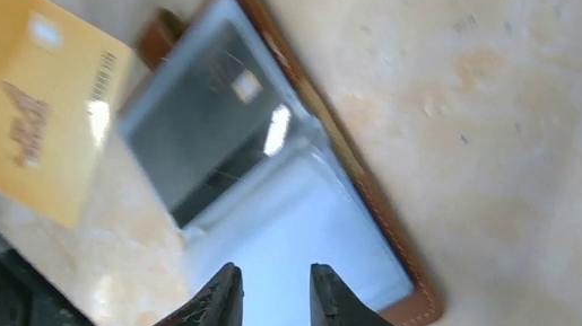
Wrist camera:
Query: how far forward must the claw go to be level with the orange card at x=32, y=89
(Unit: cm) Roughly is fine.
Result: 6 cm
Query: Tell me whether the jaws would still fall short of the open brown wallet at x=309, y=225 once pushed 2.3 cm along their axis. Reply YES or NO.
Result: YES
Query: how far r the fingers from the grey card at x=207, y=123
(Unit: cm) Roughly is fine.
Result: 9 cm
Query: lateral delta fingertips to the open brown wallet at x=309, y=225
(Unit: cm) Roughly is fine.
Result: 1 cm to the right
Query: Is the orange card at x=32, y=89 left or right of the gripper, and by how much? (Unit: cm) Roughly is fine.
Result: 8 cm to the left
